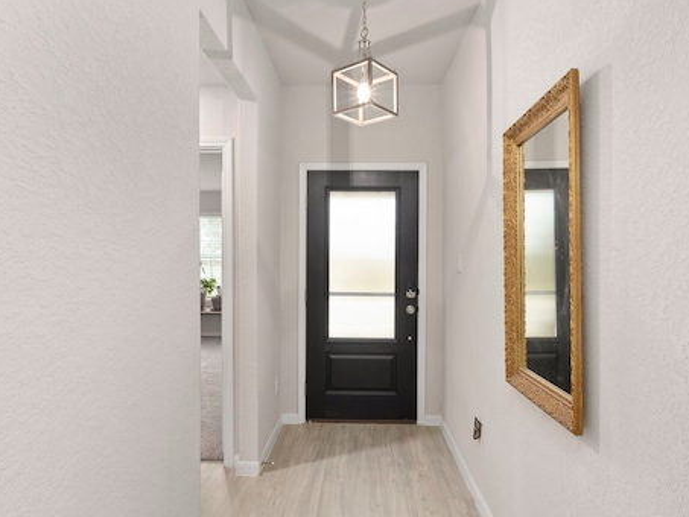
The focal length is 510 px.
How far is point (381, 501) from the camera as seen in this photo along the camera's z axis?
2.65m

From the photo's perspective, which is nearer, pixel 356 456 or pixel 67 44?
pixel 67 44

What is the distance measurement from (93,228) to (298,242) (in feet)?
9.00

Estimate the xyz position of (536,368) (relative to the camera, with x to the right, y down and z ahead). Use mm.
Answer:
(663, 382, 1757)

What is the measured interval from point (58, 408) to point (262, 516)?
5.90 feet

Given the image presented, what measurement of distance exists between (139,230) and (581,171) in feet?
4.09

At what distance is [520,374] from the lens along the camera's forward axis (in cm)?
189

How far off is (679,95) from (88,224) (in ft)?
4.11

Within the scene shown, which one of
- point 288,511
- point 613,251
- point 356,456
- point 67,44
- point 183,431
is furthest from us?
point 356,456

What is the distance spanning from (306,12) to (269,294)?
68.4 inches

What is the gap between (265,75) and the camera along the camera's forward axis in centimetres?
325

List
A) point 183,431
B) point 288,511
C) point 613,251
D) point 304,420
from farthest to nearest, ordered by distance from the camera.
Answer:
point 304,420
point 288,511
point 183,431
point 613,251

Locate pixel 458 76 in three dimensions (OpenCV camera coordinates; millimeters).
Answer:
(729, -1159, 3294)

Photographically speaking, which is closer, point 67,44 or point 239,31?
point 67,44

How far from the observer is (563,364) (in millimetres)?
1529

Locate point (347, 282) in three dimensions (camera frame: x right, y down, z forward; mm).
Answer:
(24, 184, 3930)

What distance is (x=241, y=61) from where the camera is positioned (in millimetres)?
2596

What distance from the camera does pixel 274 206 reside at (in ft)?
12.0

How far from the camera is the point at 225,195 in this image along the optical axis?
10.3 feet

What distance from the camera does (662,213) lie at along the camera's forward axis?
3.53ft

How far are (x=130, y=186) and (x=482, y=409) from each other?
2003mm

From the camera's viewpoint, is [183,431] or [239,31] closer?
[183,431]

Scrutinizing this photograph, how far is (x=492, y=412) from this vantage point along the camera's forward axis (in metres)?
2.39
